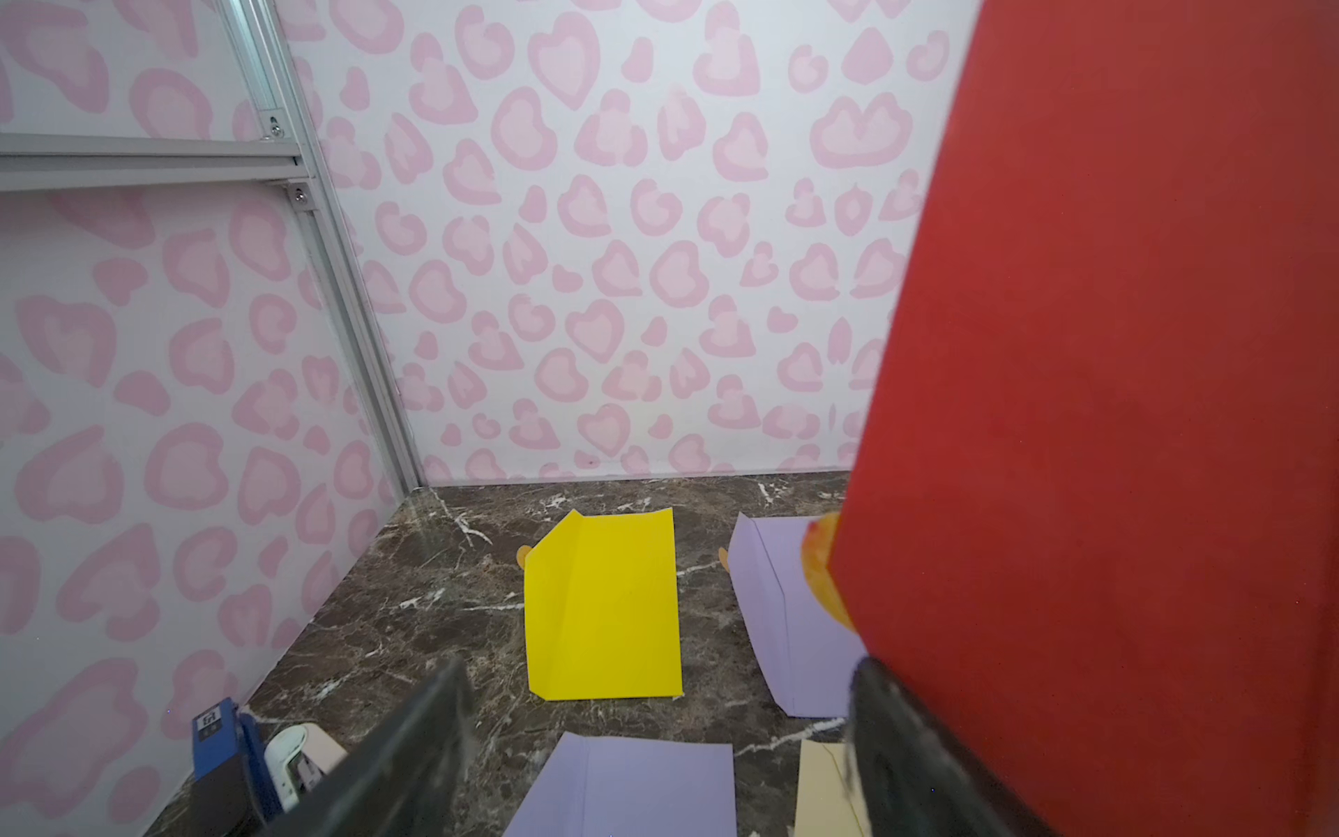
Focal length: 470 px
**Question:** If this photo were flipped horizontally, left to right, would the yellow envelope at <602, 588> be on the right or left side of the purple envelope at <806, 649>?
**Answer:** right

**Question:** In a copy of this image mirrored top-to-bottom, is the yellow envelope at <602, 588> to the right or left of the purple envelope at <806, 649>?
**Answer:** left

